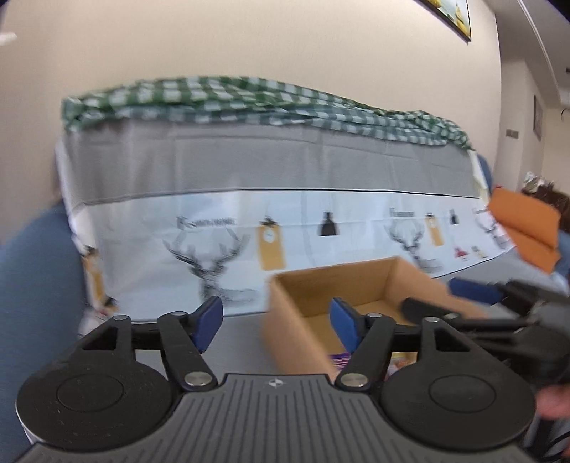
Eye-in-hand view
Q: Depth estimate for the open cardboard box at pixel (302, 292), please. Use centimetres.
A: ~43.6 cm
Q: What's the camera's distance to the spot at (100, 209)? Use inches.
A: ~19.0 in
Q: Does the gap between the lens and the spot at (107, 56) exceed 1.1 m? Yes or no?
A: no
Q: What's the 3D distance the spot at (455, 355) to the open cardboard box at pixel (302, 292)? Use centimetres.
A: ~38.0 cm
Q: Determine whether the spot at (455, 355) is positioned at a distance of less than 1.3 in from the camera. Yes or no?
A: no
